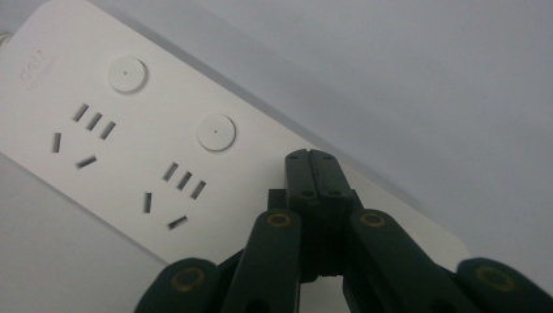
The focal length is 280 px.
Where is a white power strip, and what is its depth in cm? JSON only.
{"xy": [123, 127], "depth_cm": 10.8}
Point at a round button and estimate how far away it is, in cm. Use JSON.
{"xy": [215, 129], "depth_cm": 10.8}
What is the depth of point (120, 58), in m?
0.11
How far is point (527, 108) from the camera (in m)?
0.15
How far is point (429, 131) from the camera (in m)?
0.14
